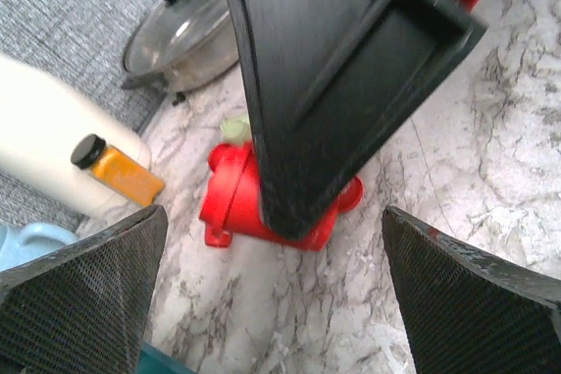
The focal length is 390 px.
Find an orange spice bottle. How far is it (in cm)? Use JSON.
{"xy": [107, 163], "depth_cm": 43.9}
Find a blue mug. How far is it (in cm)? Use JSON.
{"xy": [12, 246], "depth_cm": 44.5}
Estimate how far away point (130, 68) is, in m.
0.60
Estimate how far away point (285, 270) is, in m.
0.33
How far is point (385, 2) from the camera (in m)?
0.10
